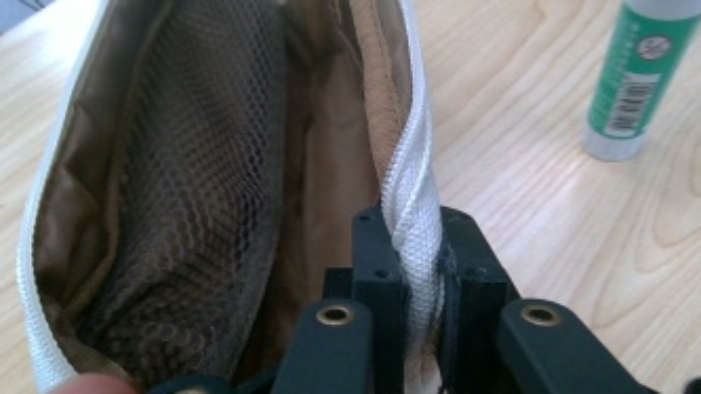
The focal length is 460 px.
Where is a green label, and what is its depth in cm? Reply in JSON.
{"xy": [651, 41], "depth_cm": 15.2}
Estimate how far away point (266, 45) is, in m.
0.21
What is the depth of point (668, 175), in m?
0.20
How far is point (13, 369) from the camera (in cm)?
20.6
